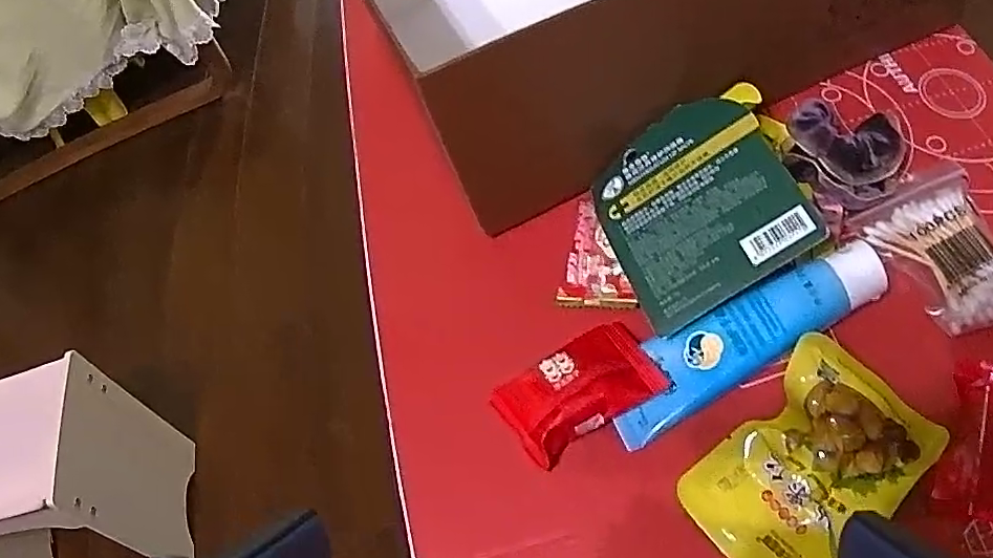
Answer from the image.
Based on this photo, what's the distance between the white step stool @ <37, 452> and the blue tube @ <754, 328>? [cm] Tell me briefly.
Around 88.6cm, point to point.
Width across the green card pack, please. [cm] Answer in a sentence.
That'd be about 8.7cm.
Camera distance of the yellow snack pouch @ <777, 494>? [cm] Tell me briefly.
31.1cm.
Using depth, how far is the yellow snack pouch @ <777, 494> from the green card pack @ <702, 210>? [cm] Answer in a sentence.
They're about 13.2cm apart.
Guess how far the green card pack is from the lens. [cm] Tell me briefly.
Maybe 35.2cm.
